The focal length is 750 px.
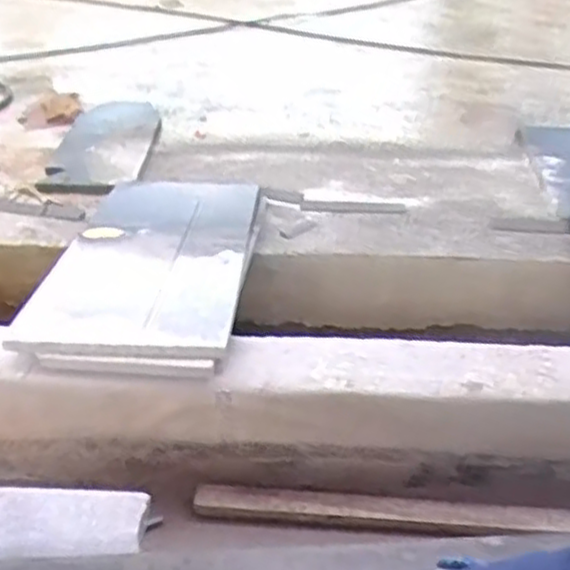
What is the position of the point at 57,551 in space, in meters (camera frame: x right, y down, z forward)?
(-0.230, 0.269, 0.756)

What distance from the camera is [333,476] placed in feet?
3.492

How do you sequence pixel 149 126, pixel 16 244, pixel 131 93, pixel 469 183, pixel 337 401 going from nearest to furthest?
1. pixel 337 401
2. pixel 16 244
3. pixel 469 183
4. pixel 149 126
5. pixel 131 93

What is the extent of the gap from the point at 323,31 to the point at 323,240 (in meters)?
1.185

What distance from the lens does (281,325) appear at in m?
1.393

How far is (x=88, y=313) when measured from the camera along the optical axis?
39.84 inches

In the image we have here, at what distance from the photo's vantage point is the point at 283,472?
1.061 meters

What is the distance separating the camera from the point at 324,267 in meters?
1.326

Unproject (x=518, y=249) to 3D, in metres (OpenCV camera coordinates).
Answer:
(0.414, -0.063, 1.331)

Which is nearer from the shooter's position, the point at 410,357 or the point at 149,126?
the point at 410,357

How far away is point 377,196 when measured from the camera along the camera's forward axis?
1505mm

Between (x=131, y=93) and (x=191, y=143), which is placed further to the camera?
(x=131, y=93)

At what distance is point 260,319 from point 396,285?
256mm

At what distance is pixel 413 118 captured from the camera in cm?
179.1

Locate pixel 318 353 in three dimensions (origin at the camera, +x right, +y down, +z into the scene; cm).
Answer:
(4.6, 9.3, 102.2)

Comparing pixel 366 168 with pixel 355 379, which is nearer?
pixel 355 379

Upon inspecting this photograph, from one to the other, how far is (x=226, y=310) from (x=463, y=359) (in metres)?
0.341

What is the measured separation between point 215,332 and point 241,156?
2.287 ft

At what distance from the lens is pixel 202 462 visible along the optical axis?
105.4 cm

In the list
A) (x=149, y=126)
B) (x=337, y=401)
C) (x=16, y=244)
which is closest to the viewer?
(x=337, y=401)

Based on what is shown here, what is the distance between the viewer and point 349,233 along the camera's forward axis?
134.9 centimetres

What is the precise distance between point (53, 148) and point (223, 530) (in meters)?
0.924

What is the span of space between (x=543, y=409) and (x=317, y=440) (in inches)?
11.93
